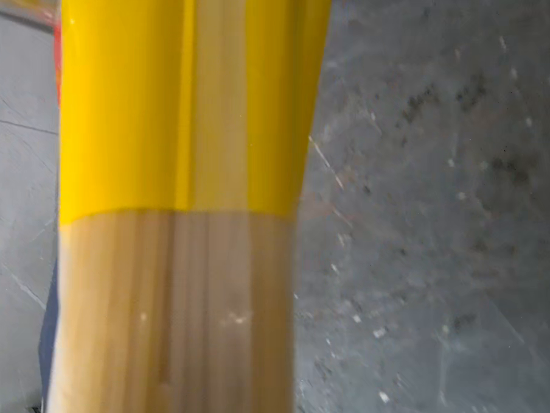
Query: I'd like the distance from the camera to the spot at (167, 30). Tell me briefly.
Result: Somewhere near 7.3 cm.
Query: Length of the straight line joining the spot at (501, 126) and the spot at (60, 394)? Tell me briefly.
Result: Close to 17.3 cm.
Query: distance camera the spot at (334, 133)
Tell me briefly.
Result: That's 22.7 cm.
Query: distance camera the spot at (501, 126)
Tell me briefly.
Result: The spot at (501, 126) sits about 17.9 cm away.
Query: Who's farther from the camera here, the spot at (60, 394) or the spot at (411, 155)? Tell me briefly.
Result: The spot at (411, 155), I'd say.
